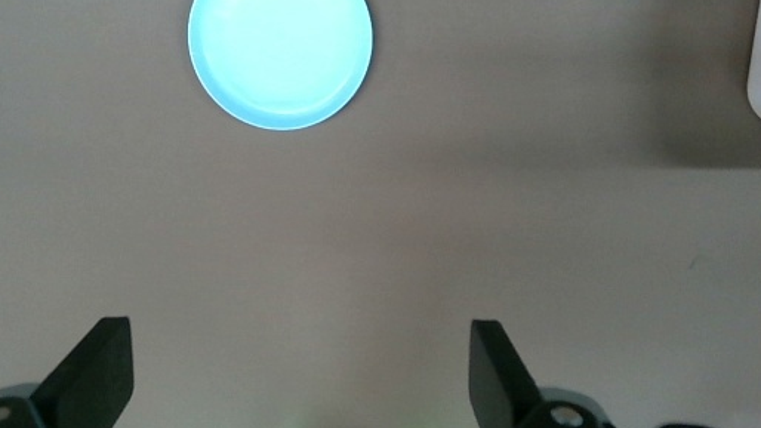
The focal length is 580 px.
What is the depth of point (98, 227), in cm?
65.7
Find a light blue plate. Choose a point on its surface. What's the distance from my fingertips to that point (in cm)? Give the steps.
Where the fingertips would meet: at (300, 352), depth ≈ 16.4 cm
Light blue plate: at (280, 18), depth ≈ 57.9 cm
Ahead = object depth - fingertip depth = 57.9 - 16.4 = 41.5 cm
Right of the fingertips ≈ -4.6 cm
Down from the fingertips ≈ -18.0 cm
Distance = √(ahead² + right² + down²) = √(41.5² + (-4.6)² + (-18.0)²) = 45.5 cm
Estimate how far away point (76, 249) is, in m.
0.666
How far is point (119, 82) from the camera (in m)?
0.612
